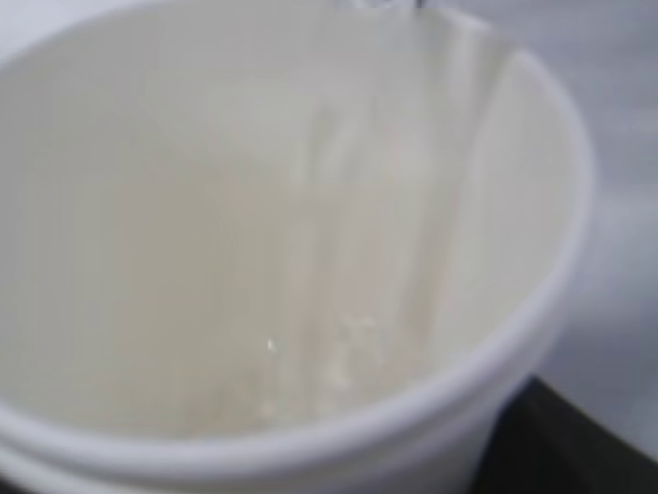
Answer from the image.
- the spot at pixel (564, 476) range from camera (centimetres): 7.4
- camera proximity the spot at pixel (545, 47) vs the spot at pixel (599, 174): spot at pixel (599, 174)
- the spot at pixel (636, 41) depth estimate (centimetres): 26.0
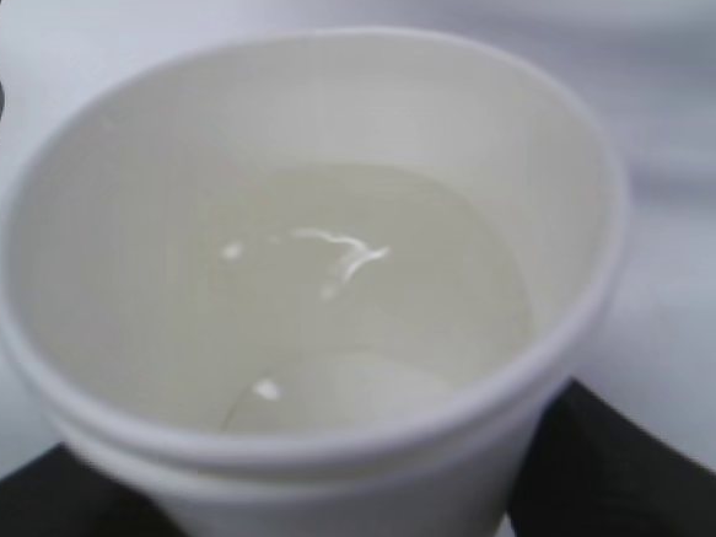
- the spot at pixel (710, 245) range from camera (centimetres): 21.1
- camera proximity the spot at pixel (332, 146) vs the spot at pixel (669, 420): spot at pixel (332, 146)
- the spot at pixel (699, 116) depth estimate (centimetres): 24.8
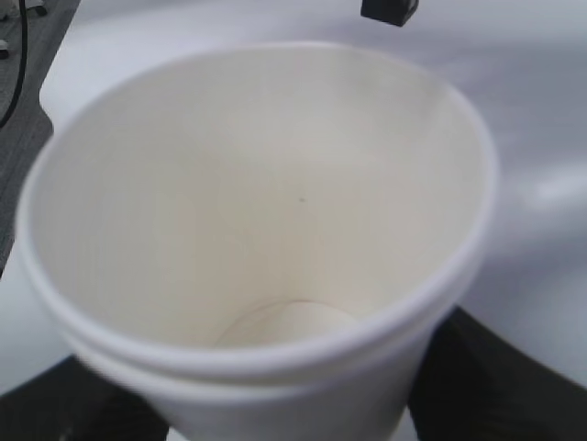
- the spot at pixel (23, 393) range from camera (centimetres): 7.0
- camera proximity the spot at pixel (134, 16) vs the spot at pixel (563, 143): spot at pixel (563, 143)
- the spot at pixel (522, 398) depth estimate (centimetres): 6.9
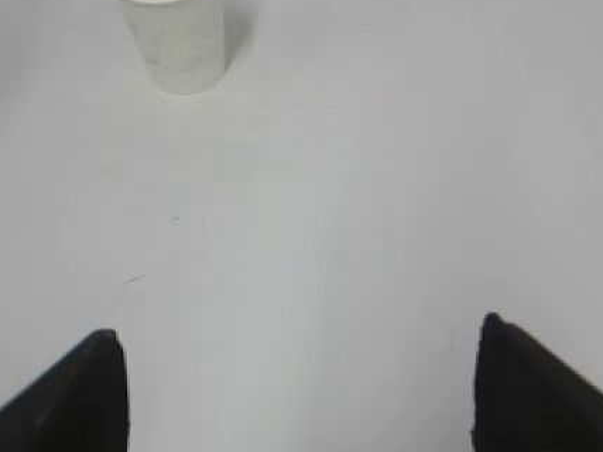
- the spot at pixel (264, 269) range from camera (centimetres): 39.3
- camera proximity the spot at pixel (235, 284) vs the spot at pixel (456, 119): spot at pixel (235, 284)
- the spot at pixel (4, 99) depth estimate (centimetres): 47.8
